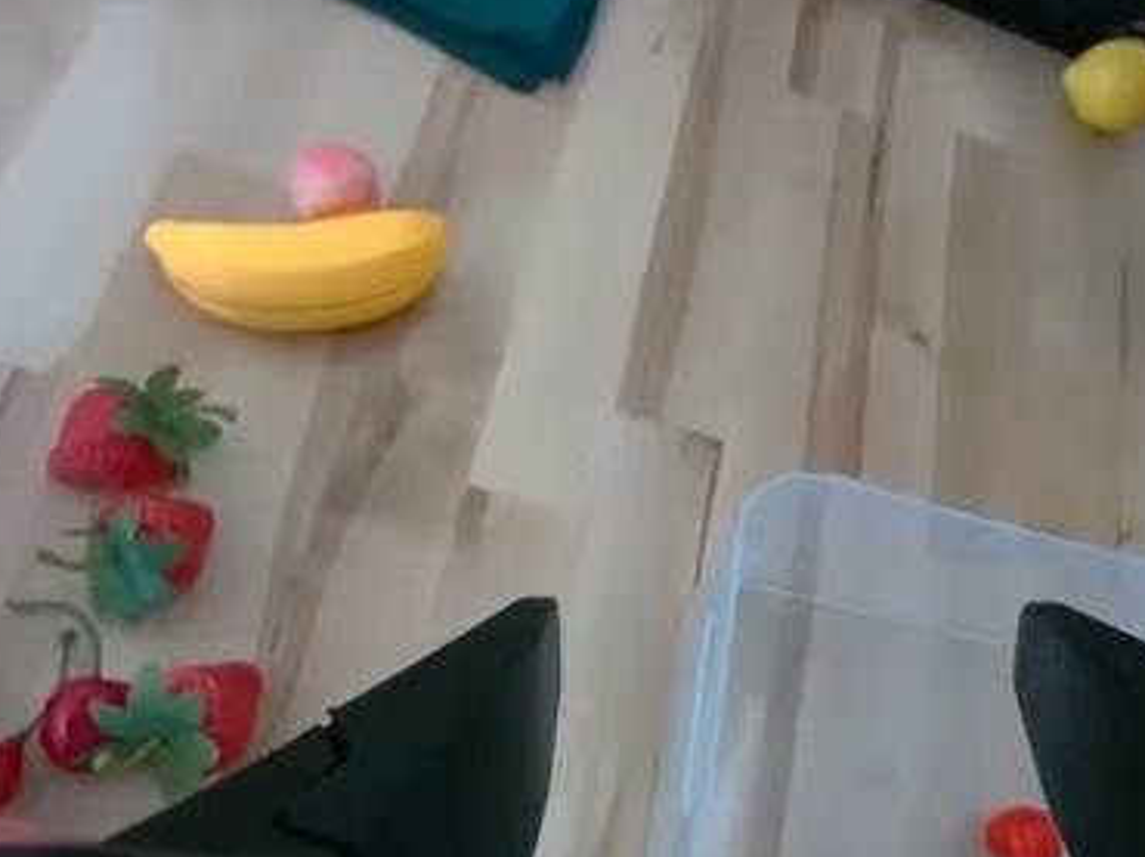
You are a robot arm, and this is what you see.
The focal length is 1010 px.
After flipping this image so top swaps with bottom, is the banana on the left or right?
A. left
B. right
A
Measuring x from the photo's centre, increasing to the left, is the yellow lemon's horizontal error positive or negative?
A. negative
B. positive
A
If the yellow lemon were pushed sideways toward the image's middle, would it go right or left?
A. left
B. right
A
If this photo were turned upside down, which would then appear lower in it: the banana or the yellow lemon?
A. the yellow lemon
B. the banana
A
